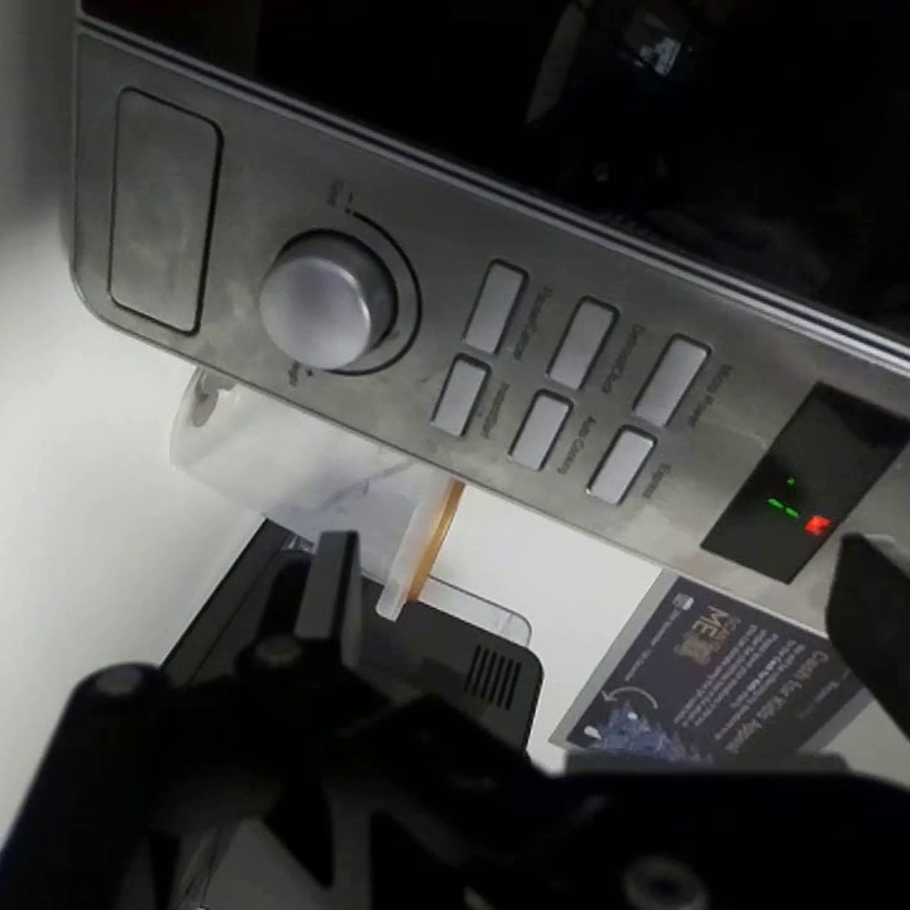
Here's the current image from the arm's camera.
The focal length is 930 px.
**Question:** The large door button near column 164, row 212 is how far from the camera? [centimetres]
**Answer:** 22.8 centimetres from the camera.

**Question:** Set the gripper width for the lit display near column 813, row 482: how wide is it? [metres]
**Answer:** Around 0.024 metres, I'd say.

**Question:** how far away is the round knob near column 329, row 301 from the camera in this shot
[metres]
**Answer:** The round knob near column 329, row 301 sits about 0.214 metres away.

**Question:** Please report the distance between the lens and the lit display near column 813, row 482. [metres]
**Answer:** Approximately 0.211 metres.

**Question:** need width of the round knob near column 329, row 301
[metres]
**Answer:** Roughly 0.030 metres.

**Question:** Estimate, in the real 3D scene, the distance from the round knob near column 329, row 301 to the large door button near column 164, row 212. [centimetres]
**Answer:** Just about 5.0 centimetres.

